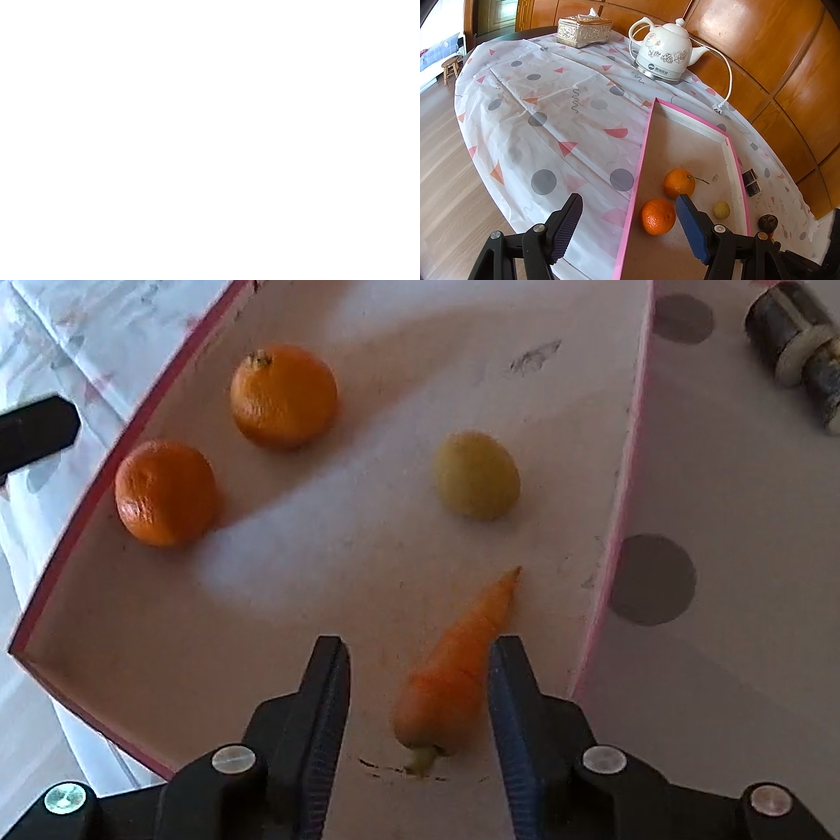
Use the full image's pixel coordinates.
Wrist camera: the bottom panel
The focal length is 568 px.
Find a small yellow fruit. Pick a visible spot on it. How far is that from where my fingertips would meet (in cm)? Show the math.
Where the fingertips would meet: pixel (422, 656), depth ≈ 12.9 cm
Small yellow fruit: pixel (476, 476), depth ≈ 17.4 cm
Ahead = object depth - fingertip depth = 17.4 - 12.9 = 4.5 cm
Right of the fingertips ≈ 1.7 cm
Down from the fingertips ≈ -4.4 cm
Straight-line distance = sqrt(ahead^2 + right^2 + down^2) = sqrt(4.5^2 + 1.7^2 + (-4.4)^2) = 6.5 cm
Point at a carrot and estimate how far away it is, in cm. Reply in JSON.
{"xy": [457, 660], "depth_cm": 15.1}
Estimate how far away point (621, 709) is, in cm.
15.0
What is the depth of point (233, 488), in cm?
22.1
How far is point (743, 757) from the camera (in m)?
0.134
